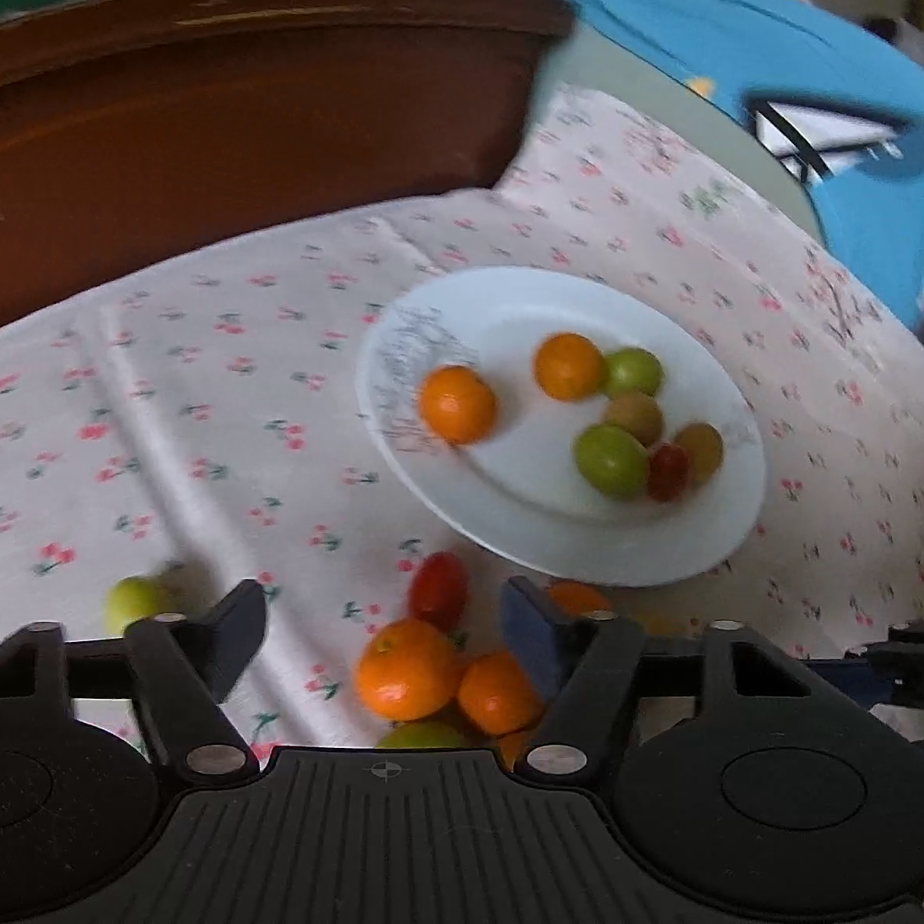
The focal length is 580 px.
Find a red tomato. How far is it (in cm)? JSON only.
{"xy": [441, 580], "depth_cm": 20.0}
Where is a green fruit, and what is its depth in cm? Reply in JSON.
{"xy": [610, 457], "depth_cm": 22.7}
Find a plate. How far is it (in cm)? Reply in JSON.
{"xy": [514, 493], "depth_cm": 23.5}
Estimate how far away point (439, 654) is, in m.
0.17
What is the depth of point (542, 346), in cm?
26.8
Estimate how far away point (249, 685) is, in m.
0.18
